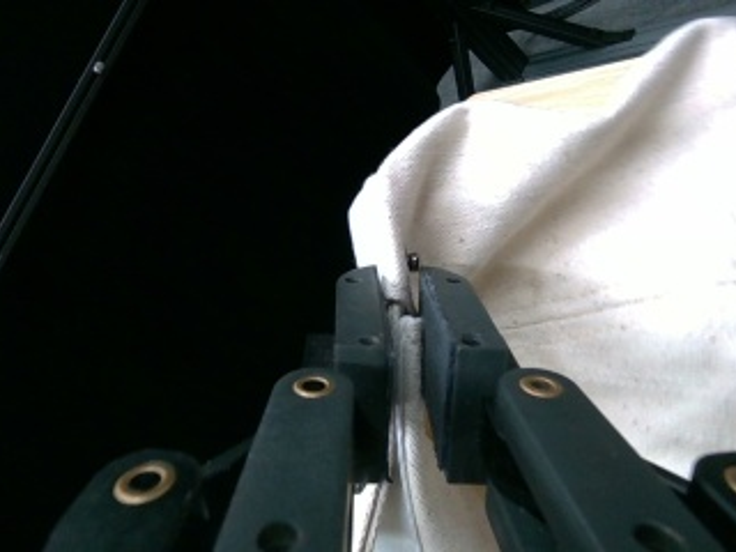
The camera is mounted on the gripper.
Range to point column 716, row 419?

The depth is 0.154 meters.

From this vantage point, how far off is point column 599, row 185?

0.172 meters or so.

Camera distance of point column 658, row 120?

It's about 0.166 meters away.

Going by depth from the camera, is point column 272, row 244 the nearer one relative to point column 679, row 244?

No.

